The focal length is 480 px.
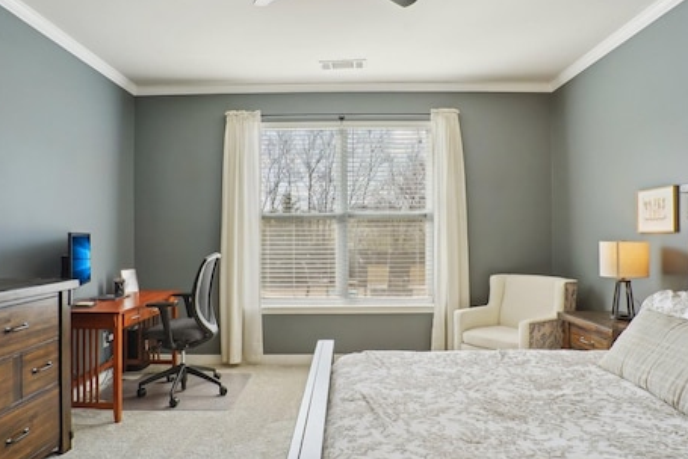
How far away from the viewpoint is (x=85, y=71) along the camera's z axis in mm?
3980

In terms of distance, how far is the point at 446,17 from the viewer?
3364mm

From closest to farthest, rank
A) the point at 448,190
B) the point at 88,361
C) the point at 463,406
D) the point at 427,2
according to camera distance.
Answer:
1. the point at 463,406
2. the point at 427,2
3. the point at 88,361
4. the point at 448,190

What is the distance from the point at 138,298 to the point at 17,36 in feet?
6.47

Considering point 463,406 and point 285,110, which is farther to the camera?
point 285,110

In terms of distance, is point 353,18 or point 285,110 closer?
point 353,18

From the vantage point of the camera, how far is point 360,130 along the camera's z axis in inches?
191

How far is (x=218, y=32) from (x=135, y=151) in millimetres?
1843

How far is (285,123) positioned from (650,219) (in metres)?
3.23

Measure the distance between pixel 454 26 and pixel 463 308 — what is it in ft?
8.17

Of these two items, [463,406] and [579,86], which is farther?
[579,86]

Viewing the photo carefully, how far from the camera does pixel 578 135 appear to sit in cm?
433

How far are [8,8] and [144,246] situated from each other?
2326 mm

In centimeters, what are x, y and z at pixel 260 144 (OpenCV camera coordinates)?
(-82, -84, 480)

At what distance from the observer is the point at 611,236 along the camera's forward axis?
3810 millimetres

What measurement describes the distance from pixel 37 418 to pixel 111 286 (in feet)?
6.36

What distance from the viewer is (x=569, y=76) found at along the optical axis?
4442mm

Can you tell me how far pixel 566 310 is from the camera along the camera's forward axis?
3883mm

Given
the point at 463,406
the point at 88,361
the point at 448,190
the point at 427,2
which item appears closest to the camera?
the point at 463,406

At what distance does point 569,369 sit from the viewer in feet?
7.35

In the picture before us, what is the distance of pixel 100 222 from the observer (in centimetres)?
420

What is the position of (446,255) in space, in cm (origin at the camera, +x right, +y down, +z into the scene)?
(99, 26, 462)

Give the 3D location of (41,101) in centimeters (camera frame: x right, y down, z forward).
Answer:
(-211, -89, 341)
